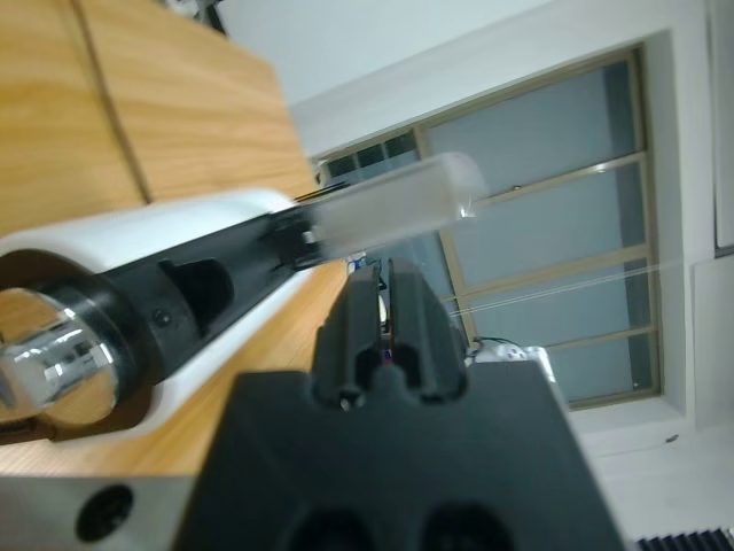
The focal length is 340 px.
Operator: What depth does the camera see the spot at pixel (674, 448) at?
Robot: Roughly 249.7 cm from the viewpoint.
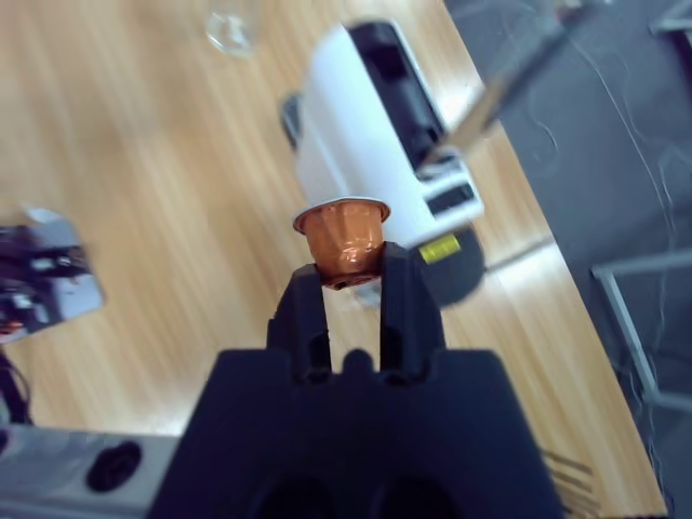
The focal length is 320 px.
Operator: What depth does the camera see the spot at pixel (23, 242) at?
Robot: Roughly 32.6 cm from the viewpoint.
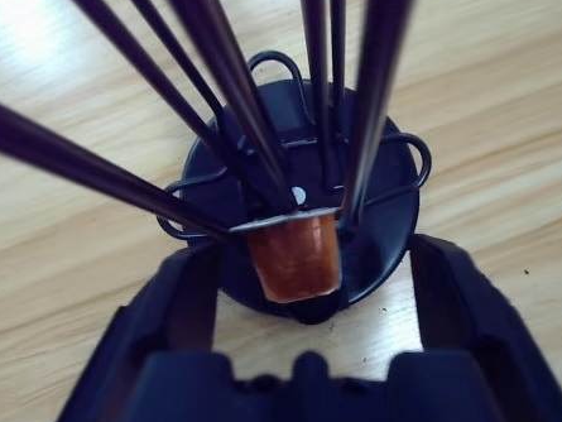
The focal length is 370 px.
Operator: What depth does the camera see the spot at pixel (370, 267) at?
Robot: Roughly 16.6 cm from the viewpoint.
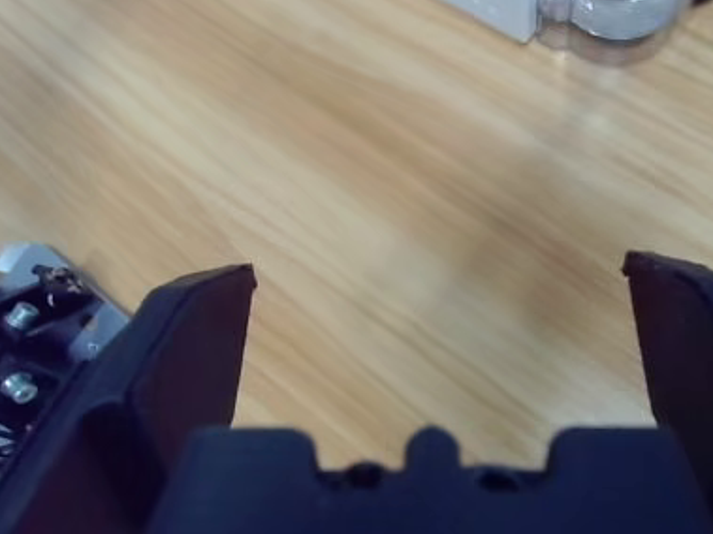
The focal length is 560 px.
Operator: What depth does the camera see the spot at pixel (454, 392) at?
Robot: Roughly 29.3 cm from the viewpoint.
